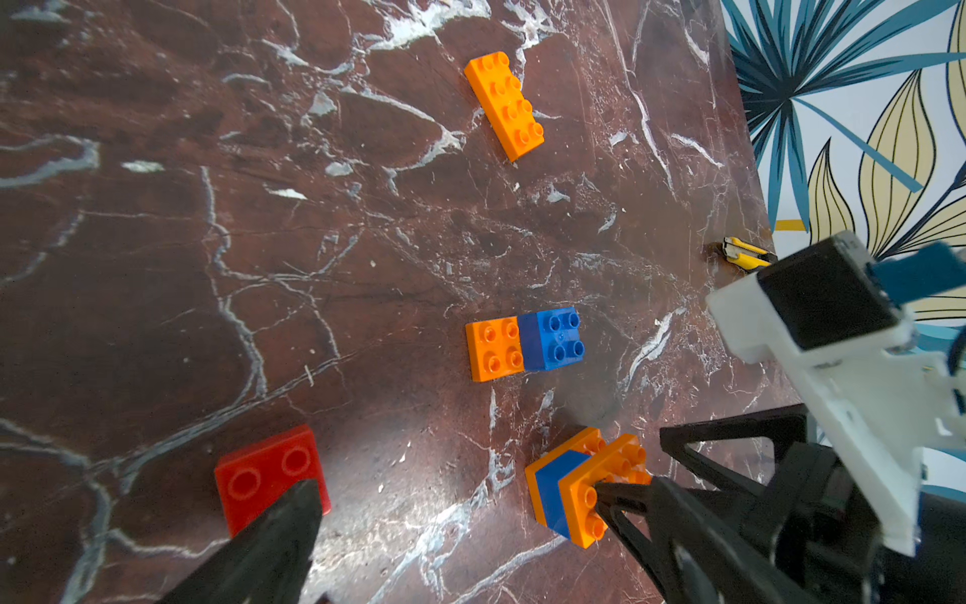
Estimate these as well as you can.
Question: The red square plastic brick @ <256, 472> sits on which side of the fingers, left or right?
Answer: left

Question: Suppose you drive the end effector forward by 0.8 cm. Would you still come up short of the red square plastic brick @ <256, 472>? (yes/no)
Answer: yes

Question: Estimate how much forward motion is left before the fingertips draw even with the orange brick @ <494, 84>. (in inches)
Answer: 7.7 in

